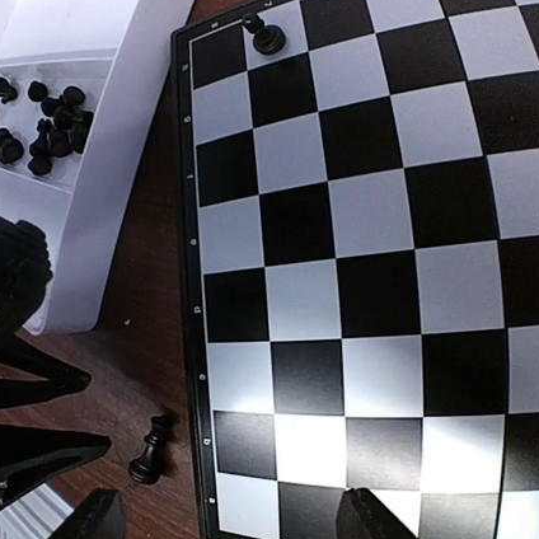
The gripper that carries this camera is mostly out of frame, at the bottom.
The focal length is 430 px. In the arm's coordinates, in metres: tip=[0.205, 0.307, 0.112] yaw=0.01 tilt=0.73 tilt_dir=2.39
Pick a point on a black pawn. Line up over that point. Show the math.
Black pawn: pixel (270, 38)
Spot straight below the gripper: (344, 430)
Offset right in the picture: about -0.020 m
Offset up in the picture: about 0.171 m
Picture right, in the arm's axes = (cos(yaw), sin(yaw)) = (cos(0.01), sin(0.01)) = (1.000, 0.010)
Picture up, in the arm's axes = (-sin(yaw), cos(yaw)) = (-0.010, 1.000)
Move = offset right * picture right + offset up * picture up = -0.020 * (1.000, 0.010) + 0.171 * (-0.010, 1.000) = (-0.022, 0.171) m
Target = tip + move = (0.205, 0.307) + (-0.022, 0.171) = (0.183, 0.478) m
Length of the move = sqrt((-0.022)^2 + 0.171^2) = 0.172 m
Lined up before the move (within 0.02 m)? 0.172 >= 0.02, so no
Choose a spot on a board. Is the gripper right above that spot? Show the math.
Board: pixel (402, 182)
Spot straight below the gripper: (344, 430)
Offset right in the picture: about 0.027 m
Offset up in the picture: about 0.096 m
Picture right, in the arm's axes = (cos(yaw), sin(yaw)) = (cos(0.01), sin(0.01)) = (1.000, 0.010)
Picture up, in the arm's axes = (-sin(yaw), cos(yaw)) = (-0.010, 1.000)
Move = offset right * picture right + offset up * picture up = 0.027 * (1.000, 0.010) + 0.096 * (-0.010, 1.000) = (0.026, 0.096) m
Target = tip + move = (0.205, 0.307) + (0.026, 0.096) = (0.231, 0.403) m
Length of the move = sqrt(0.026^2 + 0.096^2) = 0.099 m
Lined up (within 0.02 m)? 0.099 >= 0.02, so no
